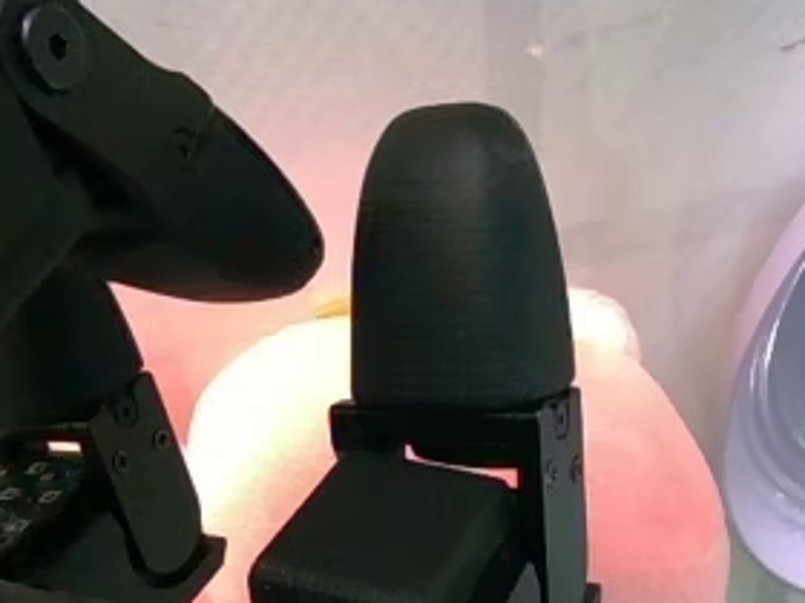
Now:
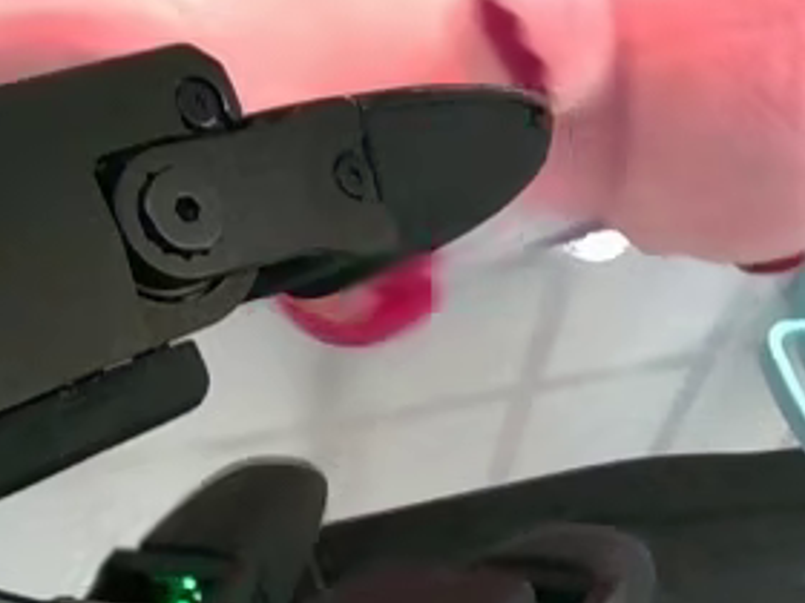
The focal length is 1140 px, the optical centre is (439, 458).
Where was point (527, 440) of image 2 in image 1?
out of view
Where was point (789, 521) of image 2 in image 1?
out of view
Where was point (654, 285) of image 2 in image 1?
out of view
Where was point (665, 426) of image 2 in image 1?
out of view
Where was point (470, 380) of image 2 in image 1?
out of view
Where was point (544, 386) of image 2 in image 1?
out of view
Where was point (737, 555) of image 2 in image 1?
out of view
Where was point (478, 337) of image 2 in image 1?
out of view
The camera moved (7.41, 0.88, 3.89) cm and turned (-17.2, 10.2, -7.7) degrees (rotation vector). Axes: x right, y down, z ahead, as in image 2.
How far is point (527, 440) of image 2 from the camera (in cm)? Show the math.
In image 1: out of view, so can't triangulate
Depth ≈ 52.2 cm
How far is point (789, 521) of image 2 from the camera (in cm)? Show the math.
In image 1: out of view, so can't triangulate
Depth ≈ 94.8 cm
